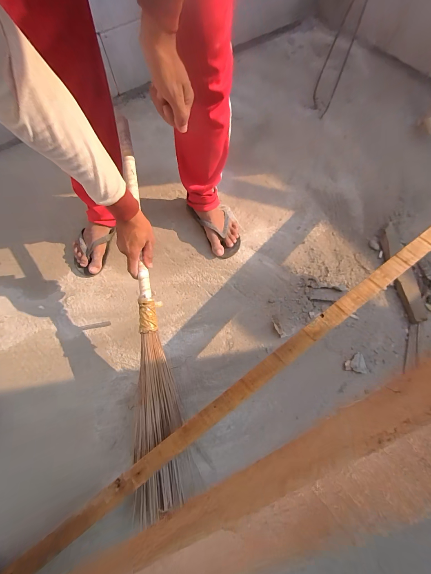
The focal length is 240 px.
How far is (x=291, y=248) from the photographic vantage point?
81.6 cm

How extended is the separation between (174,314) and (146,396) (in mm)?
250

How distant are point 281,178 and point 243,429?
85.9 centimetres

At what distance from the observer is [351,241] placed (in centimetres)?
82.7

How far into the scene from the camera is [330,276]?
30.47 inches

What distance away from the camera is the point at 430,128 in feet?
3.307

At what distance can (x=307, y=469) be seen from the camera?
0.474ft

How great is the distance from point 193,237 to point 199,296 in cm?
21.4

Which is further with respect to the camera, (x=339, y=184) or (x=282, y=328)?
(x=339, y=184)

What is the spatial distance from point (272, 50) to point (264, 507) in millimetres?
1714

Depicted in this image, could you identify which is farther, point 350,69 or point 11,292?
point 350,69

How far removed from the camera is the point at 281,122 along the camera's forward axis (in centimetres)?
104.8

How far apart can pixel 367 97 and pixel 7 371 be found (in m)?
1.724

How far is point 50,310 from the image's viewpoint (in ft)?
2.348

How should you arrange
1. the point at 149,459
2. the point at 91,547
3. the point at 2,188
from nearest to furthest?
the point at 149,459
the point at 91,547
the point at 2,188

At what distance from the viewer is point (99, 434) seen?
0.598m

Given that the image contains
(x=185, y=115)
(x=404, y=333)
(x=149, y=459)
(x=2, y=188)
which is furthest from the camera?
(x=2, y=188)

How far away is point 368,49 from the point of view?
3.879ft

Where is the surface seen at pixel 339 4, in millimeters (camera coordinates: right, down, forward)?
(577, -1317, 1125)

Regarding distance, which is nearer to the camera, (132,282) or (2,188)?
(132,282)

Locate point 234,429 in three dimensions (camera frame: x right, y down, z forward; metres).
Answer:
(0.050, 0.367, 0.621)

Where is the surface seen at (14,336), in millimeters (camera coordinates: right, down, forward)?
(-569, 142, 684)

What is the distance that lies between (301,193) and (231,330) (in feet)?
1.915
